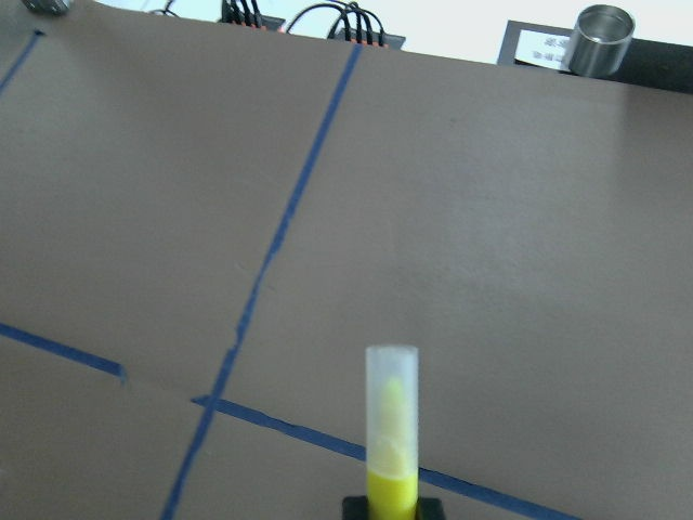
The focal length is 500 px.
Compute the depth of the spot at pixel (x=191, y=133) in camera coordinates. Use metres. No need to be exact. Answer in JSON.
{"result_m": 0.53}
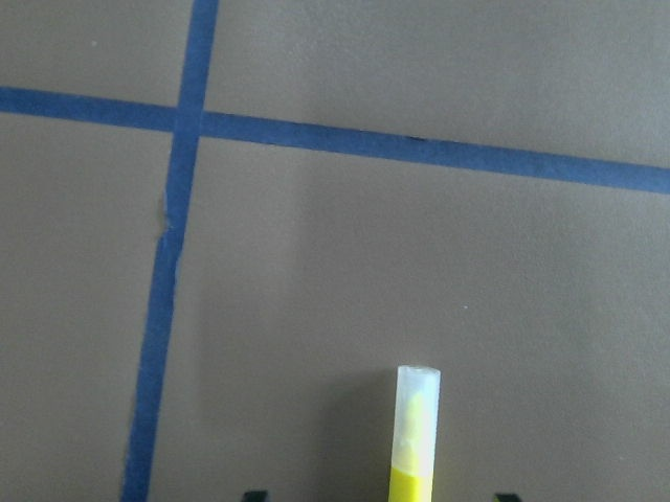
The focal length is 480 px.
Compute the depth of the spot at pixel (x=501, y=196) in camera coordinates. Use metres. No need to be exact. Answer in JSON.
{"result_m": 0.19}
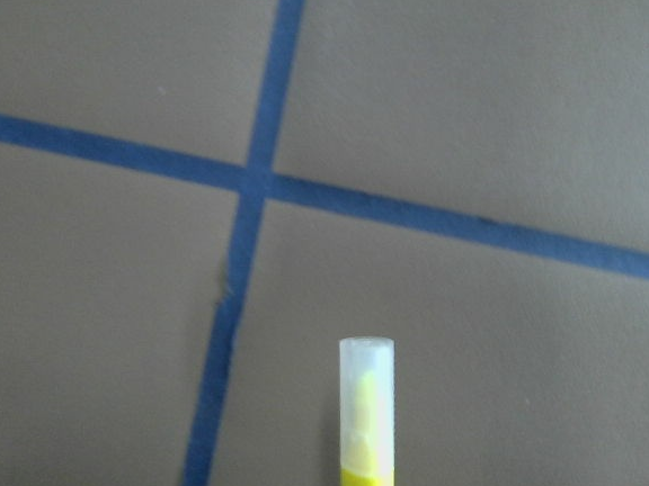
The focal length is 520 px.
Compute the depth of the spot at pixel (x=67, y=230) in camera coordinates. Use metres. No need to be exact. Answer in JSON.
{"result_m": 0.19}
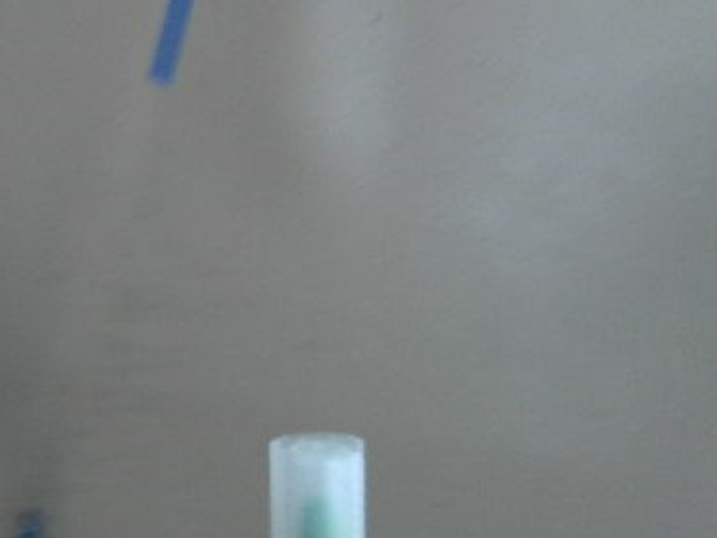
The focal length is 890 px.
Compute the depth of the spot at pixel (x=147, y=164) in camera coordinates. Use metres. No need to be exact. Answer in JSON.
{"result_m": 0.34}
